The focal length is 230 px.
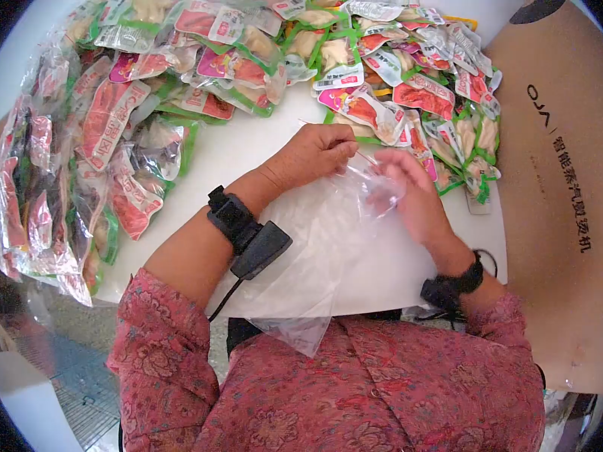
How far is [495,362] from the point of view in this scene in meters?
0.161

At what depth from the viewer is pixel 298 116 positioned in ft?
1.068

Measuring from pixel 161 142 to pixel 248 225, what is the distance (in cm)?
16.5

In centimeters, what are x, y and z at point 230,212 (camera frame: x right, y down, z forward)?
(-7.4, -1.3, 23.1)

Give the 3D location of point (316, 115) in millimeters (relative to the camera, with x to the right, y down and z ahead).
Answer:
(23, -171, 329)

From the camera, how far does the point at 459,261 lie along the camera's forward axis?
0.250m

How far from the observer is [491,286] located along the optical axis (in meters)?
0.243

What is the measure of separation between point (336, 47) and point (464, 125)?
0.263 metres

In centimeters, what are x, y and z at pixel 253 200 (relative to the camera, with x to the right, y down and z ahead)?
(-5.0, -2.7, 23.9)

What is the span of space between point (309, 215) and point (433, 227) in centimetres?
15.5

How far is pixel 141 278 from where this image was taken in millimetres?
188

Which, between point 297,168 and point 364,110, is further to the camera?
point 364,110

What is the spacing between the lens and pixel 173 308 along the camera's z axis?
0.191 metres

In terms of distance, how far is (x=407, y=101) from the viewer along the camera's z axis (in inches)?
12.45

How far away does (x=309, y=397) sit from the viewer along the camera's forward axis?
0.654 feet

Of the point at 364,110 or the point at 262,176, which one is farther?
the point at 364,110

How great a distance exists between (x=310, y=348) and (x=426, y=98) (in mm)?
422

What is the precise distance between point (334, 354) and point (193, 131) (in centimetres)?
34.8

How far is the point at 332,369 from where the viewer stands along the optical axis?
24.3cm

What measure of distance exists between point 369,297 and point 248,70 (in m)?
0.351
